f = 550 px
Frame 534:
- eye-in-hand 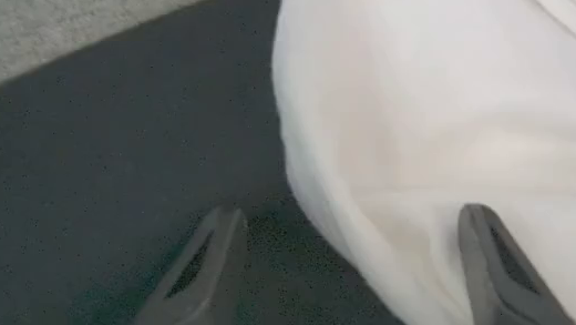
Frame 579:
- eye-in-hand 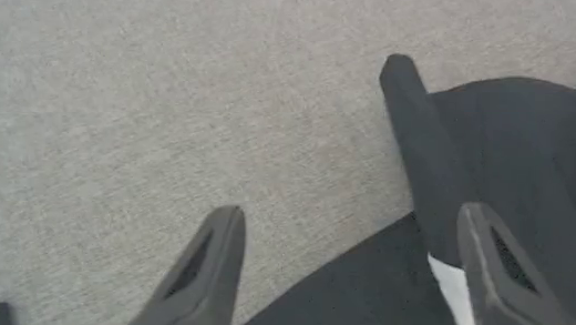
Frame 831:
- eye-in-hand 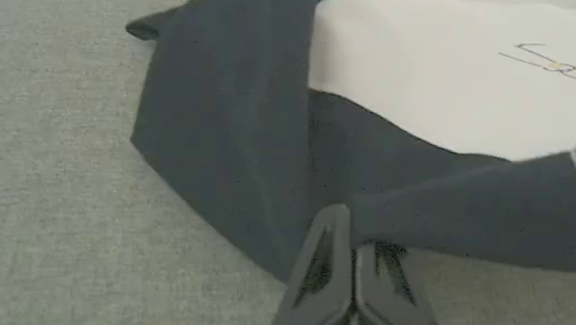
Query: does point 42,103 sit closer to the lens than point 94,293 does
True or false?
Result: false
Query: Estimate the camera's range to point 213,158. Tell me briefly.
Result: The z-distance from the camera to point 213,158 is 175 mm.
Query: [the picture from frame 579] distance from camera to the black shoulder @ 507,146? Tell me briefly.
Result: The z-distance from the camera to the black shoulder @ 507,146 is 222 mm.
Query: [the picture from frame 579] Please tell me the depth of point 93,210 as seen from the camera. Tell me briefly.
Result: The camera is separated from point 93,210 by 227 mm.
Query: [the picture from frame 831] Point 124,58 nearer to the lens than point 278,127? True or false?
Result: false
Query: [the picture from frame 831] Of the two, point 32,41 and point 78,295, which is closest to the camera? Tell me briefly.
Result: Between point 78,295 and point 32,41, the nearer to the camera turns out to be point 78,295.
